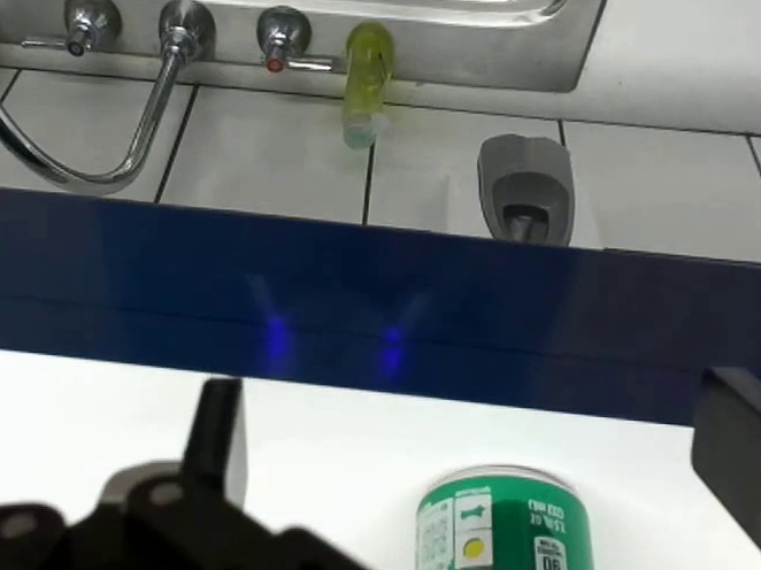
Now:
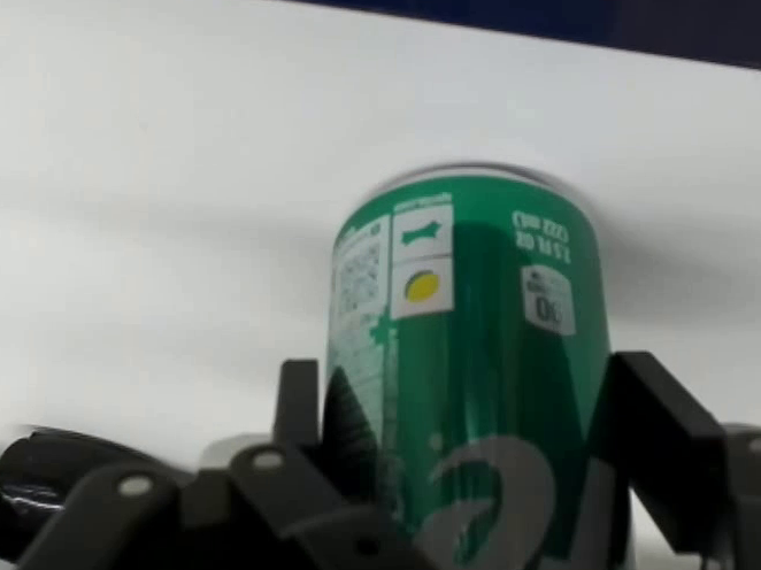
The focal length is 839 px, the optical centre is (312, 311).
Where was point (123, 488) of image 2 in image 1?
on the gripper
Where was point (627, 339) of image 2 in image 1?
[584, 561]
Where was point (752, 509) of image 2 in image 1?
on the gripper
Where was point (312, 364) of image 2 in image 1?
out of view
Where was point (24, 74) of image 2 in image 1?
[186, 419]
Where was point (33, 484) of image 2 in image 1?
out of view
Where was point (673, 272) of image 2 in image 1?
[604, 521]
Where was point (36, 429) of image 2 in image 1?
out of view
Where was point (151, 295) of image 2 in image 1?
hidden
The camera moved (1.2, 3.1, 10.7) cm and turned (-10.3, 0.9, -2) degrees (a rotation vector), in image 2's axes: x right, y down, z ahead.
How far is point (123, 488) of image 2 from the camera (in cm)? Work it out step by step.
Match in image 1: it moves with the camera, so can't triangulate
Depth ≈ 11.5 cm
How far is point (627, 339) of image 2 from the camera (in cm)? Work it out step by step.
Match in image 1: (584, 561)
Lens distortion: small
Without the rotation = (584, 561) rotated by (10.3, -0.9, 2) degrees = (554, 411)
Disparity in x = 554 - 627 = -73 px
Pixels from centre = 554 - 312 = 242 px
Depth = (focal length * move right - pixels from centre * move ahead) / disparity = (839 * 1.2 - 242 * 10.7) / (-73) = (1006.8 - 2589.4) / (-73) = -1582.6 / (-73) = 21.7 cm
